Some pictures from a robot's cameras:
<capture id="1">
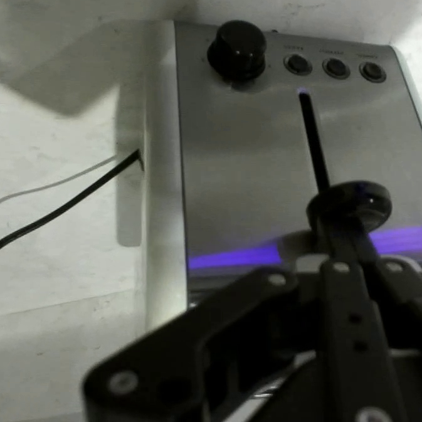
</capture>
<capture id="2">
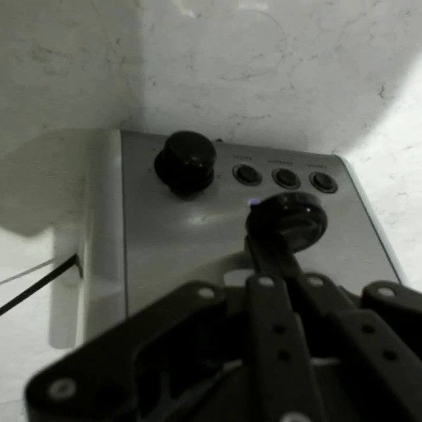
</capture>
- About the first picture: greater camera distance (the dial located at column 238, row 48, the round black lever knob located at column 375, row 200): the dial
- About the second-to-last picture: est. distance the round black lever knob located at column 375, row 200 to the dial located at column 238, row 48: 0.10 m
